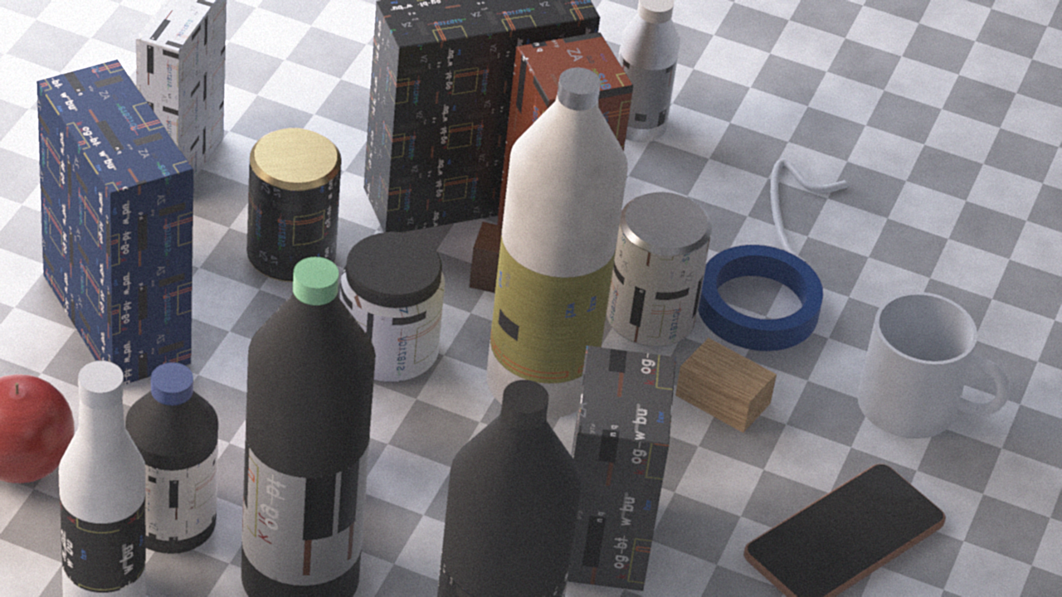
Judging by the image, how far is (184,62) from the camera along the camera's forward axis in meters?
2.38

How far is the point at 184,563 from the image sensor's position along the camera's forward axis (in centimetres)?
219.0

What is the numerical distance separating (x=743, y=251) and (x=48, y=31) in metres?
0.66

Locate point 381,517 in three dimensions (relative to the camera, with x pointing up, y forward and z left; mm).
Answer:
(-167, 2239, 114)

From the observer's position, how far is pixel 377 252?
230.8cm

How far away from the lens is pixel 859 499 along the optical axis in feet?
7.50

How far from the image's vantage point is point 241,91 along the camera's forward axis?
258.2cm

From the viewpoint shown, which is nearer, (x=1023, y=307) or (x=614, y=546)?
(x=614, y=546)

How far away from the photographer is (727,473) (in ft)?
7.56

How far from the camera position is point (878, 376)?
7.636 feet

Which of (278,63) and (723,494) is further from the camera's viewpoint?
(278,63)

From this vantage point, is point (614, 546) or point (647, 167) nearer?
point (614, 546)

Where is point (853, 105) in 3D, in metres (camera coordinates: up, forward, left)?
(0.173, 2.643, -0.289)

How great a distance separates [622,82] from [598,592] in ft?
1.34

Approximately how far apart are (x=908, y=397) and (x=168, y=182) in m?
0.60

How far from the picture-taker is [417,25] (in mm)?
2347

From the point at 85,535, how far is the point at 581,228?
42.9 centimetres
